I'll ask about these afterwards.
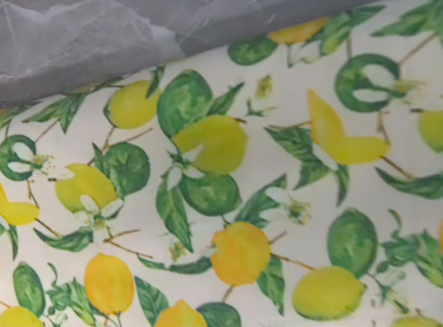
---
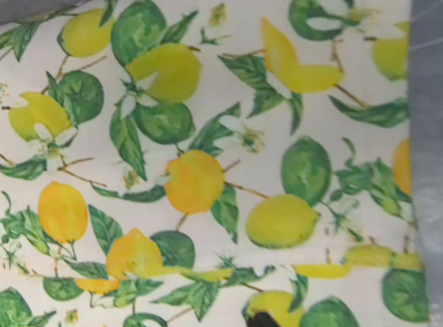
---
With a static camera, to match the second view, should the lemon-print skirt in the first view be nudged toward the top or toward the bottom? toward the top
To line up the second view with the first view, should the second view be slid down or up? down
